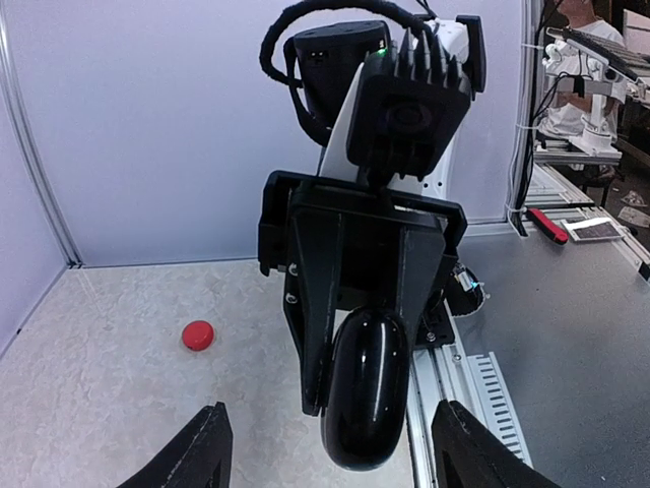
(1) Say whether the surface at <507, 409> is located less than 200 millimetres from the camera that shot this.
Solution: No.
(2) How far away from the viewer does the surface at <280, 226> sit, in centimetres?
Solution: Roughly 17.0 centimetres from the viewpoint.
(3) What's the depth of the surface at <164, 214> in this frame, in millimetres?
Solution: The surface at <164, 214> sits about 695 millimetres away.
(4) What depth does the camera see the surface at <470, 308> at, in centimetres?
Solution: I'd say 50.2 centimetres.
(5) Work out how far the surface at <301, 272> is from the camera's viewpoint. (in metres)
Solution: That's 0.135 metres.
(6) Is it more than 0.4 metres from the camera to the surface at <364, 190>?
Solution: No.
